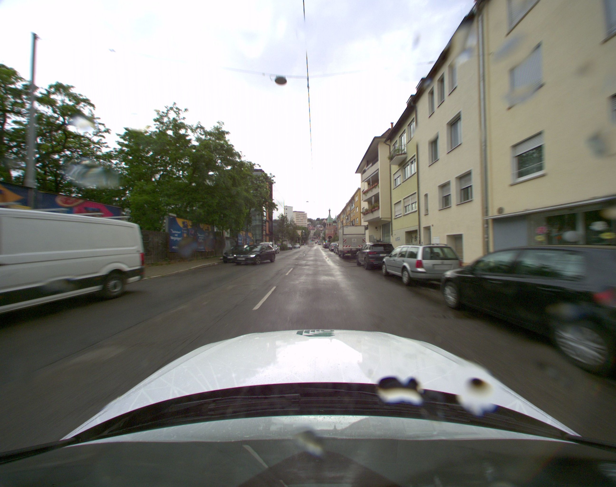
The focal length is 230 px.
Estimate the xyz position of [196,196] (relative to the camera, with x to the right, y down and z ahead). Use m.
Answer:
(-9.63, -3.74, 19.16)

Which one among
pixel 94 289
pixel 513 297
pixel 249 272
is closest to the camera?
pixel 513 297

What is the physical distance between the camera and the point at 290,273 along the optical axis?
11715 mm

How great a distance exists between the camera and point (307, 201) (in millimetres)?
38971

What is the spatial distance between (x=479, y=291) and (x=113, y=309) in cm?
811

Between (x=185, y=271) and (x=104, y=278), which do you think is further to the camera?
(x=185, y=271)

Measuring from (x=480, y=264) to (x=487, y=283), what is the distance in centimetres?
56

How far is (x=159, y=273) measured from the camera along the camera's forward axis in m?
12.0

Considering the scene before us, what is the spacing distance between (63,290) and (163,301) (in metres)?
1.99

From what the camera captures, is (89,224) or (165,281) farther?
(165,281)

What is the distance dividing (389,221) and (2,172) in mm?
36286

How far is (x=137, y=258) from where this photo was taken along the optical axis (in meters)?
7.55

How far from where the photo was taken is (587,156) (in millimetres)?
6681

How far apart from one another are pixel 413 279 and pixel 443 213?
7.57 metres

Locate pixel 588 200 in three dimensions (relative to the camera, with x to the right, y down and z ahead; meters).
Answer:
(7.60, -1.13, 6.34)

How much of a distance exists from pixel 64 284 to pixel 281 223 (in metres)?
49.4

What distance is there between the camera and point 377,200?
33.2 meters

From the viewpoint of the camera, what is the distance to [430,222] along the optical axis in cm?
1524

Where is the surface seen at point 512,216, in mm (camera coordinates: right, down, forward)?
(7958, -1001, 9138)

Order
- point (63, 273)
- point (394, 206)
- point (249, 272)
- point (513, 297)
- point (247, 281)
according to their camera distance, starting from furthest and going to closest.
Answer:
point (394, 206) > point (249, 272) > point (247, 281) > point (63, 273) > point (513, 297)

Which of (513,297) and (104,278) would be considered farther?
(104,278)

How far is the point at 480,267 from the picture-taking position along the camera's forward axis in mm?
4621

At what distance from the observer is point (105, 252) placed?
6.40 meters
